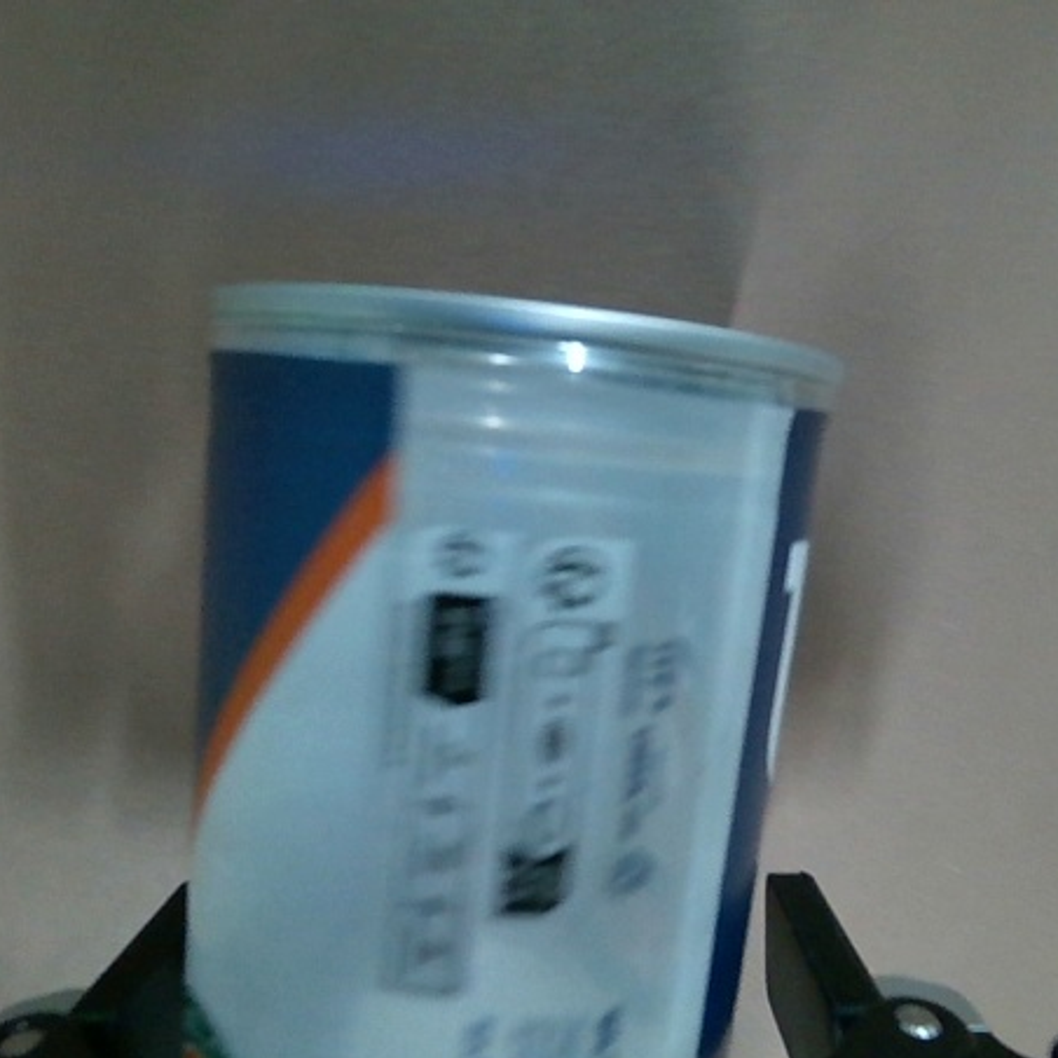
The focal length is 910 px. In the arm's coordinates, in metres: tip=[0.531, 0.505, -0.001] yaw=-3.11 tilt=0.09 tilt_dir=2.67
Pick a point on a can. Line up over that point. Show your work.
Can: pixel (481, 925)
Going straight down, the gripper lands at: (499, 861)
Gap right in the image ≈ -0.003 m
Gap up in the image ≈ 0.030 m (measured in the arm's xy plane; from this camera angle, the point appears below the landing spot)
Image right, in the arm's axes = (cos(yaw), sin(yaw)) = (cos(-3.11), sin(-3.11)) = (-1.000, -0.032)
Image up, in the arm's axes = (-sin(yaw), cos(yaw)) = (0.032, -1.000)
Move = gap right · image right + gap up · image up = -0.003 · (-1.000, -0.032) + 0.030 · (0.032, -1.000) = (0.004, -0.030) m
Goal = tip + move = (0.531, 0.505) + (0.004, -0.030) = (0.535, 0.475) m
Distance to move = √(0.004² + (-0.030)²) = 0.030 m
Already lined up (within 0.02 m)? 0.030 ≥ 0.02, so no
